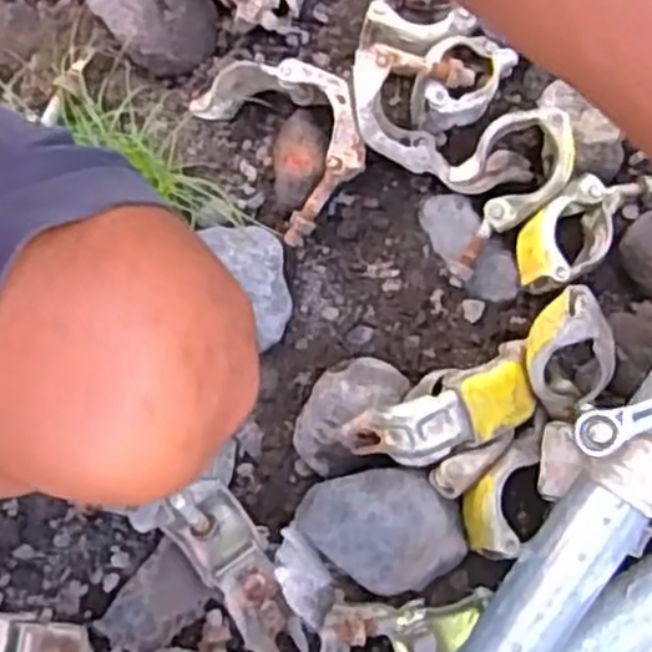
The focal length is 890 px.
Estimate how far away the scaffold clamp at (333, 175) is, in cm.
63.1
